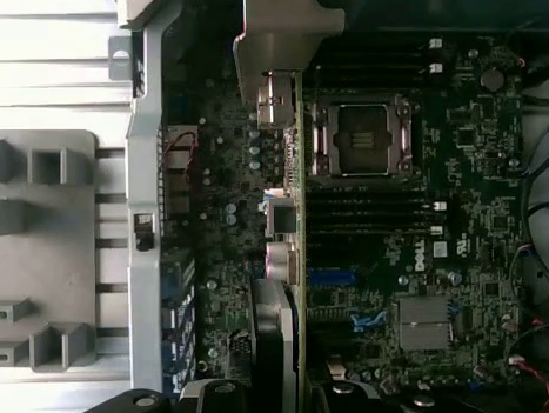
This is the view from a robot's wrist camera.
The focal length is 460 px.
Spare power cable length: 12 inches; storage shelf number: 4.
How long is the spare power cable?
The spare power cable is 12 inches long.
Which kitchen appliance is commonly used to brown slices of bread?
A toaster.
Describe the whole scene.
The view looks down into an open computer case with a dark circuit board full of slots, chips and connectors. A pale metal frame runs down the left side beside a grey panel, and a metal bracket and upright board edge stand near the middle. Dark gripper parts show along the bottom edge.
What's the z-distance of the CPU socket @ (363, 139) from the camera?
15.7 inches.
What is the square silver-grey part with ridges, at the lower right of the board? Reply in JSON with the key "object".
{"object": "heatsink"}
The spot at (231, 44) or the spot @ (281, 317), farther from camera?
The spot at (231, 44).
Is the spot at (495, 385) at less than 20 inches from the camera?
Yes.
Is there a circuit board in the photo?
Yes, there is.
